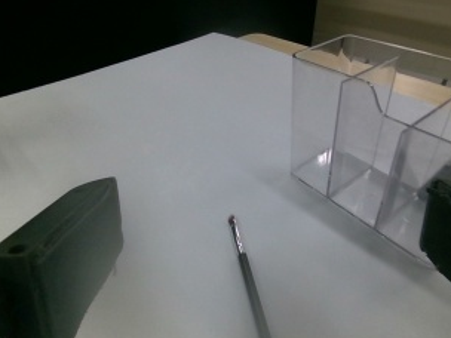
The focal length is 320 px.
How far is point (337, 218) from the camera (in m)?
0.230
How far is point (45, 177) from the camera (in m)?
0.292
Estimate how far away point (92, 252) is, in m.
0.074
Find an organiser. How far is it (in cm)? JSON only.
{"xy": [393, 103], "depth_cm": 22.9}
